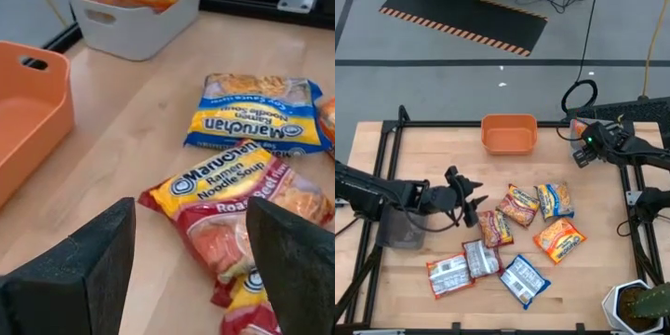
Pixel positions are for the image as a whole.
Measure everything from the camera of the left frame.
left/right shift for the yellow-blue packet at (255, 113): 8.4 cm right
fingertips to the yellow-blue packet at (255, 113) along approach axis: 23.1 cm
